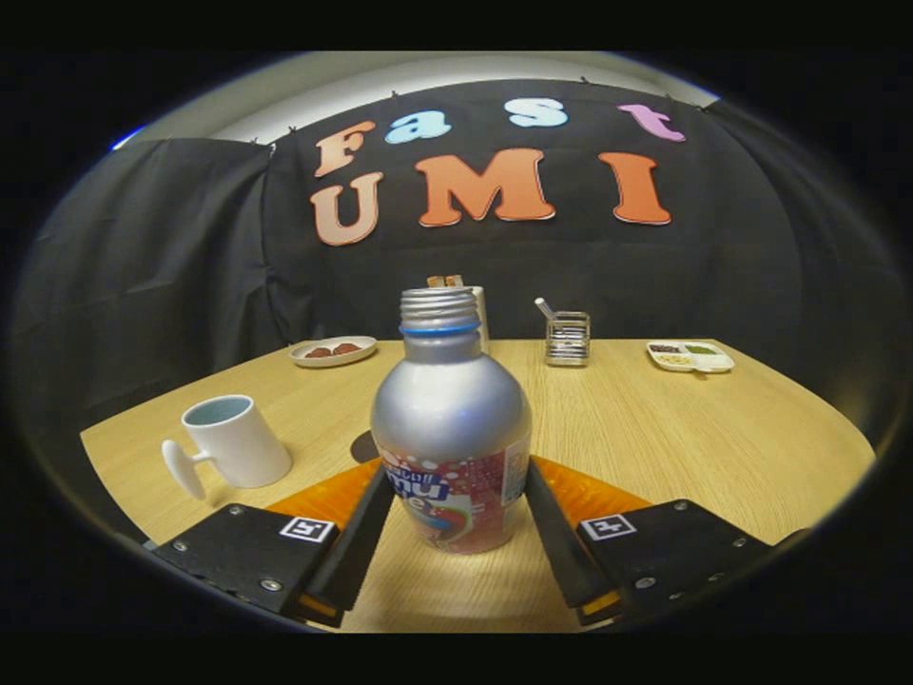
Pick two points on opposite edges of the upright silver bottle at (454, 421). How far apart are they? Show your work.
Physical span ≈ 6.2 cm
Edge pixels: (371, 421), (531, 421)
Span in pixels = 531 − 371 = 160 px
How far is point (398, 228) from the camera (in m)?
0.84
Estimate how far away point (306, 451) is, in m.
0.31
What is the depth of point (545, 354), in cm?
59.1
